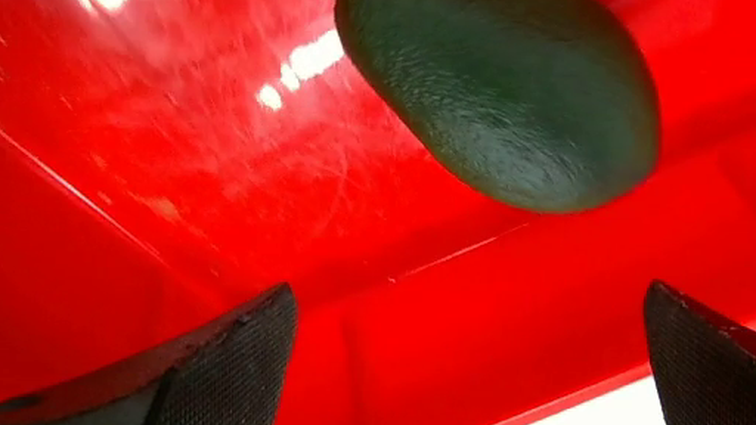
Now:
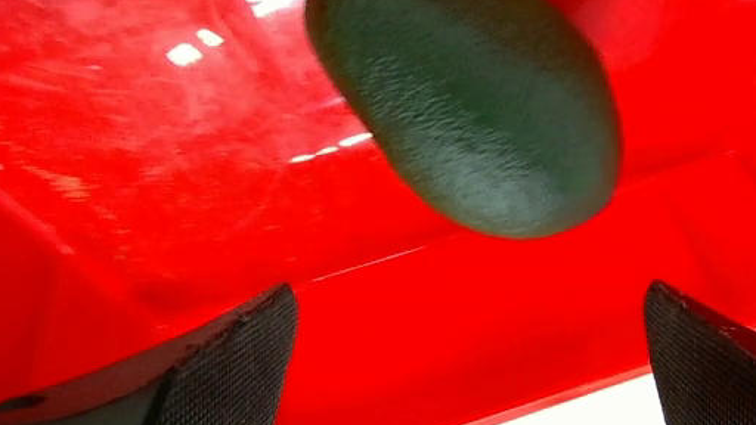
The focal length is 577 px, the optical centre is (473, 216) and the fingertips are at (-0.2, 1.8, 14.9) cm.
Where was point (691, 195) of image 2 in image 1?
[754, 159]
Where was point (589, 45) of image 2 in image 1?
[609, 13]
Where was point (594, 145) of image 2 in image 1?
[622, 108]
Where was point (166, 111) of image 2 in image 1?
[236, 132]
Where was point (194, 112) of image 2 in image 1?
[259, 130]
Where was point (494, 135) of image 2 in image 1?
[517, 108]
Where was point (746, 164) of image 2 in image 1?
out of view
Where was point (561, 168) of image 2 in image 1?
[589, 135]
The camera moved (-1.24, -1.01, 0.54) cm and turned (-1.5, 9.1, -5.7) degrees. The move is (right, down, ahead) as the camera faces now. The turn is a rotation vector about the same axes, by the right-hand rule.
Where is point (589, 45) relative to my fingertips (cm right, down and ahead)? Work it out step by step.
Match in image 1: (609, 13)
Lens distortion: small
Corrected for the turn = (609, 13) rotated by (1.5, -9.1, 5.7) degrees = (536, 11)
Disparity in x = 536 - 589 = -53 px
Pixels from centre = 536 - 473 = 63 px
Depth = (focal length * move right - pixels from centre * move ahead) / disparity = (577 * (-1.24) - 63 * 0.54) / (-53) = (-715.48 - 34.02) / (-53) = -749.5 / (-53) = 14.1 cm
Right of the camera = (x - centre x) * depth / focal length = (589 - 473) * 14.1 / 577 = 2.8 cm
Down from the camera = (y - centre y) * depth / focal length = (45 - 216) * 14.1 / 577 = -4.2 cm
From the fingertips = (right, down, depth) - fingertips = (2.8, -4.2, 14.1) - (-0.2, 1.8, 14.9) = (3.0, -6.0, -0.8) cm
Between the fingers? no
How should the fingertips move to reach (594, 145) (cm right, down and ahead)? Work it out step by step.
Match in image 1: (622, 108)
Lens distortion: small
Corrected for the turn = (622, 108) rotated by (1.5, -9.1, 5.7) degrees = (538, 106)
Disparity in x = 538 - 594 = -56 px
Pixels from centre = 538 - 473 = 65 px
Depth = (focal length * move right - pixels from centre * move ahead) / disparity = (577 * (-1.24) - 65 * 0.54) / (-56) = (-715.48 - 35.1) / (-56) = -750.58 / (-56) = 13.4 cm
Right of the camera = (x - centre x) * depth / focal length = (594 - 473) * 13.4 / 577 = 2.8 cm
Down from the camera = (y - centre y) * depth / focal length = (145 - 216) * 13.4 / 577 = -1.6 cm
From the fingertips = (right, down, depth) - fingertips = (2.8, -1.6, 13.4) - (-0.2, 1.8, 14.9) = (3.0, -3.4, -1.5) cm
Between the fingers? no
